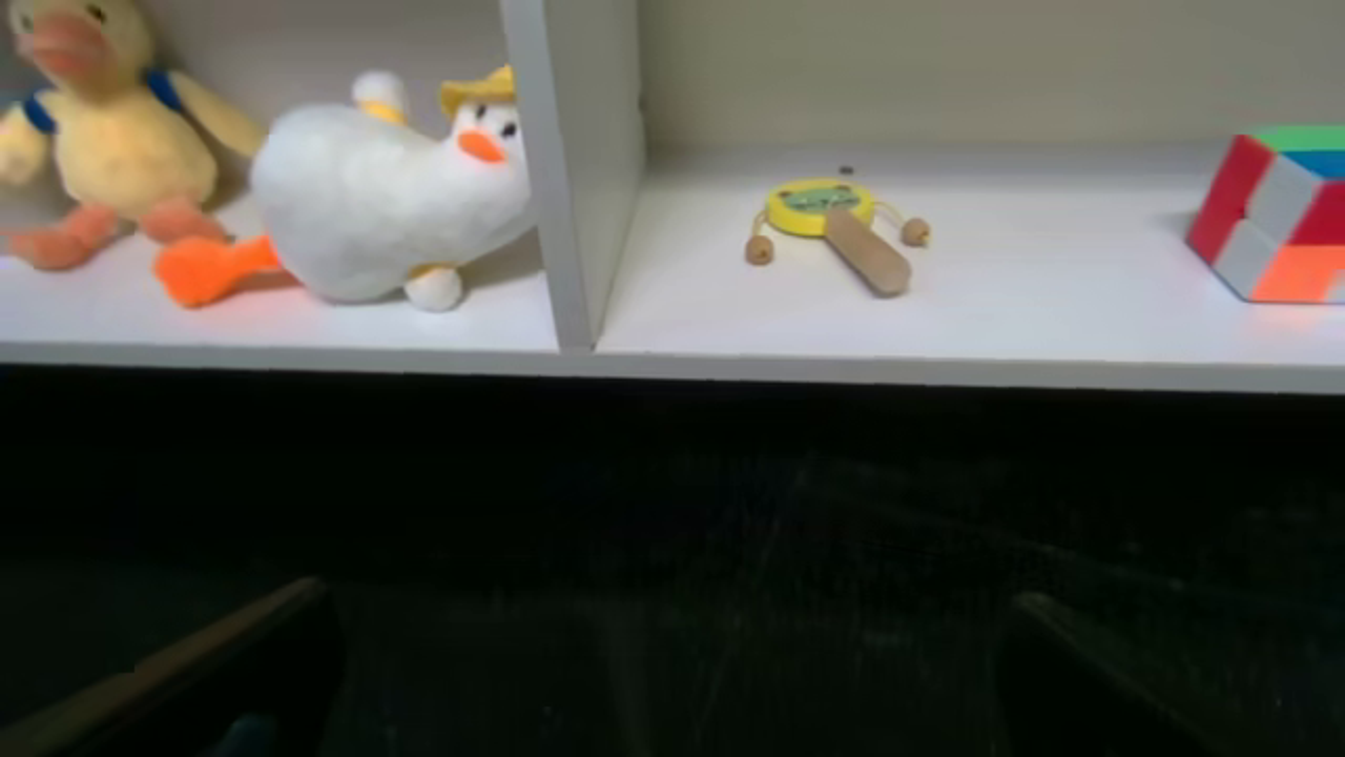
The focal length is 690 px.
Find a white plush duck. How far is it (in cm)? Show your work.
Position in the image: (389, 194)
Edges: (338, 107), (347, 300)
Size in pixels = √((347 - 338)² + (300 - 107)²) = 193 px
Actual size ≈ 7.1 cm
Distance = focal length · actual size / size in pixels = 690 · 7.1 / 193 = 25.4 cm
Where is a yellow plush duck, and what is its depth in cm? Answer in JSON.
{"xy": [91, 131], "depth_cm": 31.6}
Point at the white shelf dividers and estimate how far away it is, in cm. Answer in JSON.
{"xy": [574, 169], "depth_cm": 22.1}
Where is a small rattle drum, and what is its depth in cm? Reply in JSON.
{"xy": [837, 228], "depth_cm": 29.0}
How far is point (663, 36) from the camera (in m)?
0.34
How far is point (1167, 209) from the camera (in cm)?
30.8
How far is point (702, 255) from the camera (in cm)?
29.5
